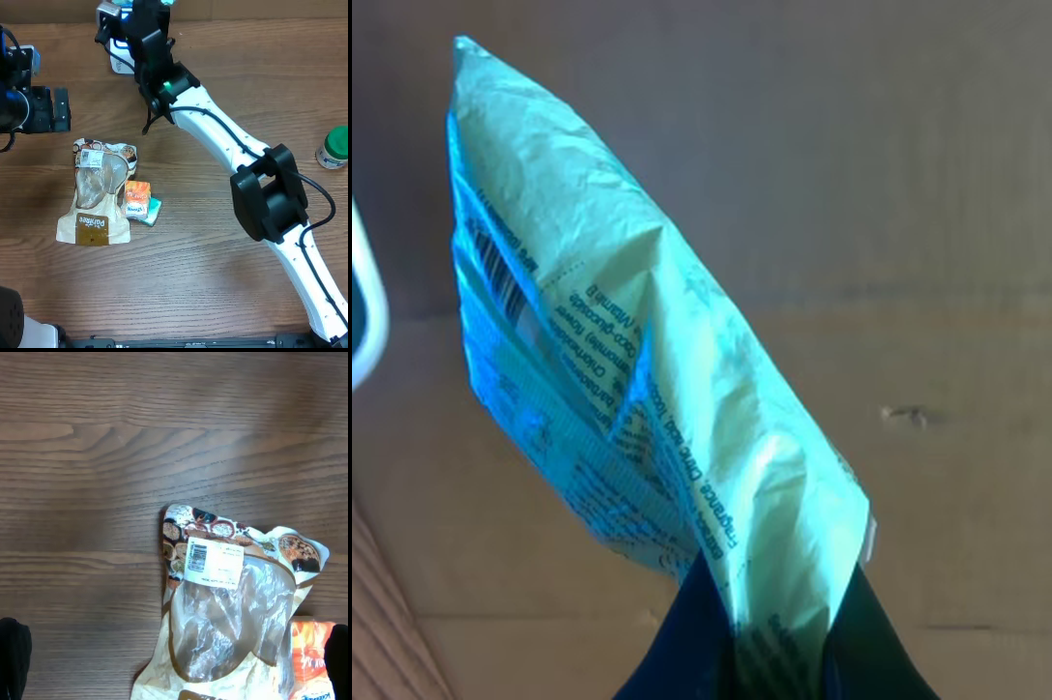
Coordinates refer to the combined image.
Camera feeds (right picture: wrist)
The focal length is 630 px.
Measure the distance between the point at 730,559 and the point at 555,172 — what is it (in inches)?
2.20

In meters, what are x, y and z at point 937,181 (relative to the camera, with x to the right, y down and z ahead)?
(0.066, -0.047, 0.170)

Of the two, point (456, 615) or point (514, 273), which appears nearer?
point (514, 273)

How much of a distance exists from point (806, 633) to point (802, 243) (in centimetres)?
13.7

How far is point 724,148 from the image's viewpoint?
0.605 ft

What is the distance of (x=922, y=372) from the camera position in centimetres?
19.3

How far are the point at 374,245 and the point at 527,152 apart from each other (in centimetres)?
16.5

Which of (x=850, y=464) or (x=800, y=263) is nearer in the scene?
(x=800, y=263)

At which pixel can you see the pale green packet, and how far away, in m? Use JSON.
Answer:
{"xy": [631, 370], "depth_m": 0.083}

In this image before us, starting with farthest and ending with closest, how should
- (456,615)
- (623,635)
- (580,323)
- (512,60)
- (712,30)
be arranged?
1. (456,615)
2. (623,635)
3. (512,60)
4. (712,30)
5. (580,323)

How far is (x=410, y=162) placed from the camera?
21.5 cm

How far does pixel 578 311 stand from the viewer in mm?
84

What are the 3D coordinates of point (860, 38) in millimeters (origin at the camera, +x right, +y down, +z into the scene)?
(42, -83, 163)

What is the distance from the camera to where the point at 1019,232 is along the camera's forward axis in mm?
168

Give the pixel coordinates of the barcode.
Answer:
[502,273]

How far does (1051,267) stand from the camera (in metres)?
0.169

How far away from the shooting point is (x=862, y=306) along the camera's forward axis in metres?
0.190

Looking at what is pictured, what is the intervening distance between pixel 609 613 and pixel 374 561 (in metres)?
0.097

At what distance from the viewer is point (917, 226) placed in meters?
0.176
